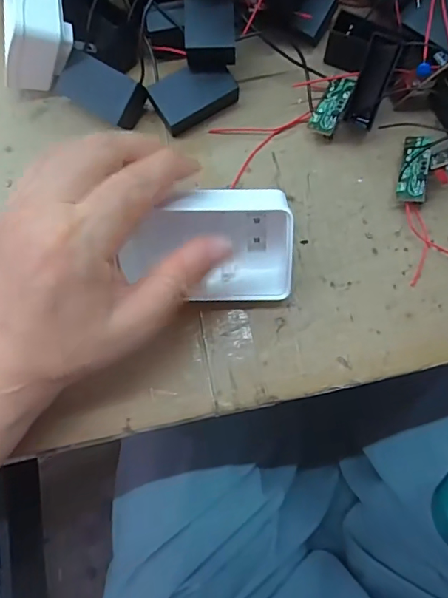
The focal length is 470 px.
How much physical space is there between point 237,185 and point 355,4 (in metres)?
0.156

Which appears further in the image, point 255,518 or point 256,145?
point 255,518

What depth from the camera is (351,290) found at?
260mm

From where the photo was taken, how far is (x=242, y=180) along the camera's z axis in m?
0.278

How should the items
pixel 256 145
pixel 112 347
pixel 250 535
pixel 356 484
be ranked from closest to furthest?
pixel 112 347 < pixel 256 145 < pixel 250 535 < pixel 356 484

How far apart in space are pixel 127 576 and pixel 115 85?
37.5cm

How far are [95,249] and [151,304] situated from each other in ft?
0.111

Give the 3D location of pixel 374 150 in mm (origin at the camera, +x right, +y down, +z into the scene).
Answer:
(92, -90, 276)

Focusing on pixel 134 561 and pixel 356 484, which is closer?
pixel 134 561

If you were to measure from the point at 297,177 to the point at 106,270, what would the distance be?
0.461ft

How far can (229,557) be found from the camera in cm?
39.6

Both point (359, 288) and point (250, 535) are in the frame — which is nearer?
point (359, 288)

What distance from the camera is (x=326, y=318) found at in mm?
258

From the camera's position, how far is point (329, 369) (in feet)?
0.825

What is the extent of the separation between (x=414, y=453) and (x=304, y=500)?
0.133 meters

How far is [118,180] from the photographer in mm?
189

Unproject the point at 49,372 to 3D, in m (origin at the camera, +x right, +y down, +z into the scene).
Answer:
(-0.070, 0.029, 0.198)

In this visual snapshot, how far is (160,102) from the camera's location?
0.272m

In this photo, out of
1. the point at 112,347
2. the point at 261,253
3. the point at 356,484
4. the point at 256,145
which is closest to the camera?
the point at 112,347

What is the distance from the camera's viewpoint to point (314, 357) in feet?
0.830

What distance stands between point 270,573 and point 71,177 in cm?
35.1

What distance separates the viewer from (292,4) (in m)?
0.282

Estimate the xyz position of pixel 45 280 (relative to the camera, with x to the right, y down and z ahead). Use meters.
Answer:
(-0.066, -0.007, 0.180)
